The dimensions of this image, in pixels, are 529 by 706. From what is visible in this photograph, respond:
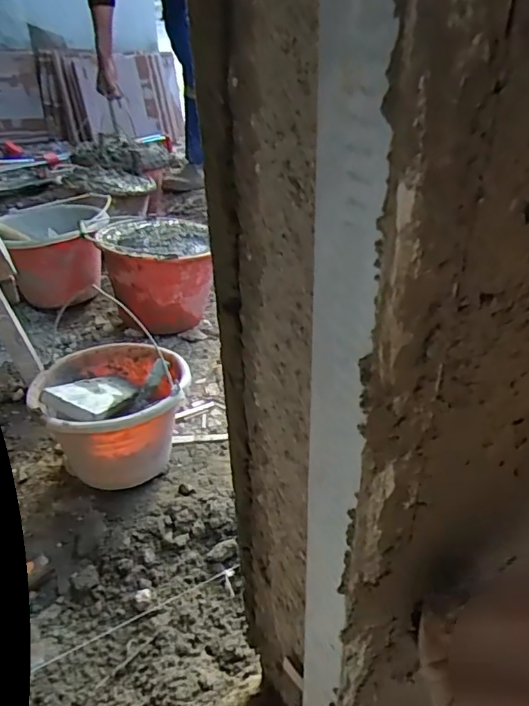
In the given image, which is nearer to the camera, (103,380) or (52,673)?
(52,673)

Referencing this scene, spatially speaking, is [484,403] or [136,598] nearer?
[484,403]

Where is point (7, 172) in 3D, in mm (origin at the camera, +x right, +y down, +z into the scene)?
(-1064, -746, 2303)

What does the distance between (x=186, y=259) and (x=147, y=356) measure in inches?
10.88

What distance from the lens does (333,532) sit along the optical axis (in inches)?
8.68

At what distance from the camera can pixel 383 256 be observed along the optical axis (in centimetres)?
14.2

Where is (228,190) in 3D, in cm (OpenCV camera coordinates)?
(-1.7, -7.7, 26.5)

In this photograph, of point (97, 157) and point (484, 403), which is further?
point (97, 157)

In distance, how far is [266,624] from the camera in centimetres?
47.9

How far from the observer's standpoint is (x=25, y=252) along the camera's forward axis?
4.189ft

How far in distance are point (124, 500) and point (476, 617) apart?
0.755m

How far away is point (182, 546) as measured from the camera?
0.810 metres

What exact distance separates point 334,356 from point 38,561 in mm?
760

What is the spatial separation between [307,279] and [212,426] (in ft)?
2.738

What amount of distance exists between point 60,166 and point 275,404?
2.354m

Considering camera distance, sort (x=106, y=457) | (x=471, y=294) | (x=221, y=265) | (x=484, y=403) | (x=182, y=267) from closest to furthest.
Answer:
(x=471, y=294)
(x=484, y=403)
(x=221, y=265)
(x=106, y=457)
(x=182, y=267)

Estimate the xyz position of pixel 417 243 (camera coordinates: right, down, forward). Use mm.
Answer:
(40, -29, 147)

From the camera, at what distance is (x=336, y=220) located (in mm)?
151

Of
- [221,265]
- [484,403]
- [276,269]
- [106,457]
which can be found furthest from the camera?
[106,457]

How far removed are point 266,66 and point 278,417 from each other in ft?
0.581

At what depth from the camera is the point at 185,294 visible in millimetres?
1233

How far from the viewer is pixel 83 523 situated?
86.3cm

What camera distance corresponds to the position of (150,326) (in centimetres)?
127.8
